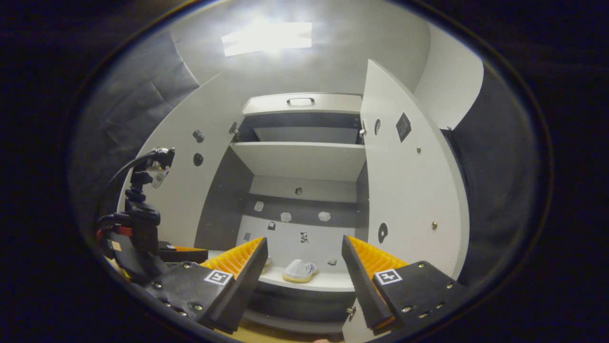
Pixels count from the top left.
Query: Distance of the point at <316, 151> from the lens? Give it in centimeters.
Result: 50.9cm, roughly.
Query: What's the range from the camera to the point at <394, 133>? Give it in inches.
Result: The depth is 8.8in.
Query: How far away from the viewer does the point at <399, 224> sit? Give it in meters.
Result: I'd say 0.177m.
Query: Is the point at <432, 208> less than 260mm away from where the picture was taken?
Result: Yes.
